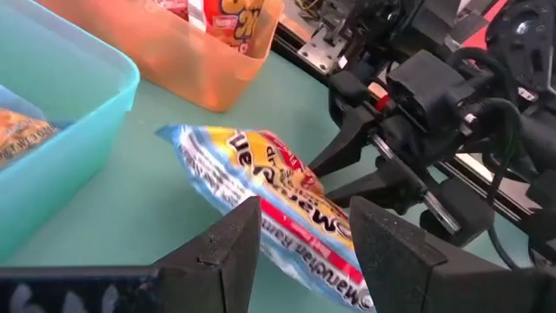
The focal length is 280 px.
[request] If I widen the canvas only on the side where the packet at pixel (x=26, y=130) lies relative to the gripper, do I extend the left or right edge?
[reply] left
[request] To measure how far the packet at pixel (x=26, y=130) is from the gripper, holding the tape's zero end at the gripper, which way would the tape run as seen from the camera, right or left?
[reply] left
